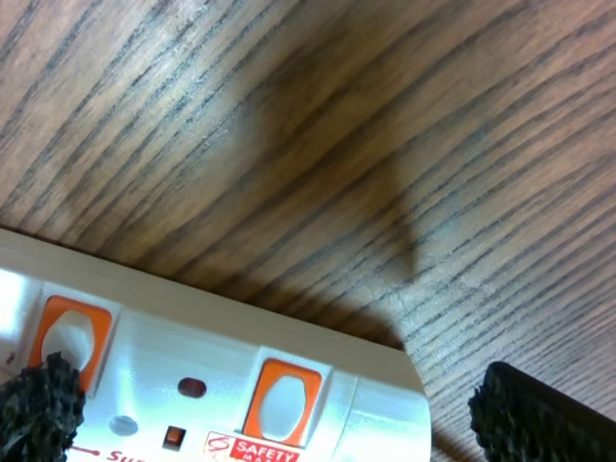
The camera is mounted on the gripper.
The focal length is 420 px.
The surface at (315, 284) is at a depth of 12 cm.
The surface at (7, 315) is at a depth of 9 cm.
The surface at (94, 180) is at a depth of 10 cm.
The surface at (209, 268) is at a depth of 12 cm.
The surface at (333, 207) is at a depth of 11 cm.
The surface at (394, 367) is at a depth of 12 cm.
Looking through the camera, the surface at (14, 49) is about 9 cm away.
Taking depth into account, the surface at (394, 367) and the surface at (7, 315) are 10 cm apart.
